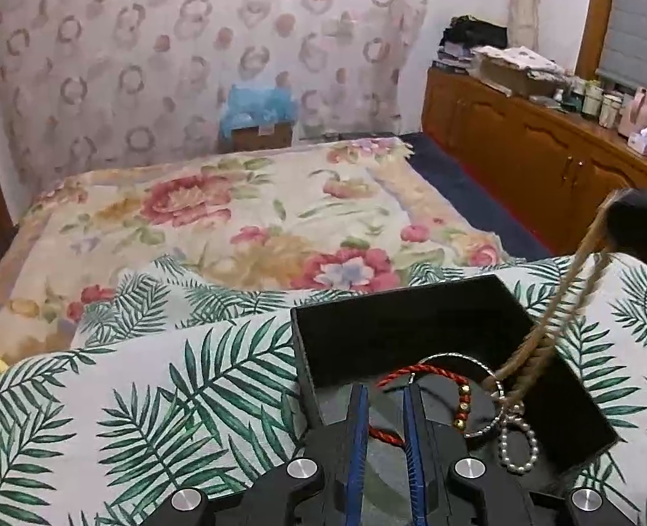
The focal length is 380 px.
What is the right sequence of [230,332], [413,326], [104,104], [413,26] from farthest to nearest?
[413,26], [104,104], [230,332], [413,326]

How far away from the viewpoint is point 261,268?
0.748m

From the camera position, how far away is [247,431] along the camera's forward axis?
19.3cm

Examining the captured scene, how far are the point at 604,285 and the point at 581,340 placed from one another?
0.329 feet

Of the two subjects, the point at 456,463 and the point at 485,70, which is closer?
the point at 456,463

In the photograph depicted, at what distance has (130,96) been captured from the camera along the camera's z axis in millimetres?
1578

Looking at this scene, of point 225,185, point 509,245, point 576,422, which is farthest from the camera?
point 225,185

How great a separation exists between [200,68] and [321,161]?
991 mm

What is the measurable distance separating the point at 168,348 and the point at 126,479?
9.5 cm

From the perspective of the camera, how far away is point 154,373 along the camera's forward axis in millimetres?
222

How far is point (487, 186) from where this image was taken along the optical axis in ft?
5.527

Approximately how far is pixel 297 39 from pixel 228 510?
203.2 cm

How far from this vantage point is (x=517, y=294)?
0.282m

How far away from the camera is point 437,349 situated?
0.226 m

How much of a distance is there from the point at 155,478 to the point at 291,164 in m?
1.109

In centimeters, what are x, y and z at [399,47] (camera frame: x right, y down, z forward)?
(36.1, -120.1, 181.4)

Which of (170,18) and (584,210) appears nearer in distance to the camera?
(584,210)

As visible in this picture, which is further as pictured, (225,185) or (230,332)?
(225,185)

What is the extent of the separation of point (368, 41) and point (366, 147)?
895 millimetres

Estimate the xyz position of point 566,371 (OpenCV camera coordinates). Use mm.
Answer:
(122, 54, 157)

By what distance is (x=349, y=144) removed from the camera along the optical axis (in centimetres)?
132.7

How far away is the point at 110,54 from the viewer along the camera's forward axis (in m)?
1.412

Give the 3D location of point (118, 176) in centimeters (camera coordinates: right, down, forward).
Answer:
(-69.3, -30.0, 111.4)
